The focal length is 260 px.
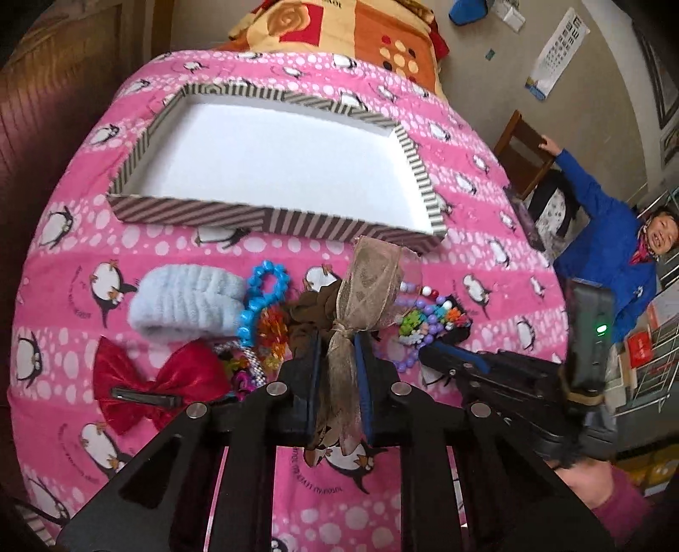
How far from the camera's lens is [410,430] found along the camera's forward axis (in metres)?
0.061

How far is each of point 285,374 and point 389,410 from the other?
3.8 cm

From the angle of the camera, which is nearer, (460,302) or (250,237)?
(250,237)

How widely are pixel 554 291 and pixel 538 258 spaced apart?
3.01 inches

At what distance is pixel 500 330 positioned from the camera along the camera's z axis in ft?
0.902

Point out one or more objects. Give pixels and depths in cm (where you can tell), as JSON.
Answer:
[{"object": "pale blue fluffy band", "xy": [186, 304]}, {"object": "sheer tan ribbon bow", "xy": [361, 297], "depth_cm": 12.8}, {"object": "red satin bow clip", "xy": [156, 382], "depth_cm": 13.1}, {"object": "blue bead bracelet", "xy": [259, 297]}, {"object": "chevron-striped box", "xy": [191, 212], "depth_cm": 18.3}]

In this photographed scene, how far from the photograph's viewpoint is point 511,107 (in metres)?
0.751

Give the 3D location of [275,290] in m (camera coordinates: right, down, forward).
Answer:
(-0.047, 0.010, 0.200)

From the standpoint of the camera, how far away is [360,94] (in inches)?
15.48

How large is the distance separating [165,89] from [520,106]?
4.127 ft

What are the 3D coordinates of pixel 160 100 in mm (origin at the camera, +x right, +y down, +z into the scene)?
(-251, -254, 244)

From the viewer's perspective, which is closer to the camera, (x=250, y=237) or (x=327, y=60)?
(x=250, y=237)

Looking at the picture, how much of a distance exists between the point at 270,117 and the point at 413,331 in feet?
1.055

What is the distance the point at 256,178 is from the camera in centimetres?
24.9

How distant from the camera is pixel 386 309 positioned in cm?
13.0

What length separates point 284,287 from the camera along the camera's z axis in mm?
203

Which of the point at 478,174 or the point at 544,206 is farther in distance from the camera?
the point at 544,206

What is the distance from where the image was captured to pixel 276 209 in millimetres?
194
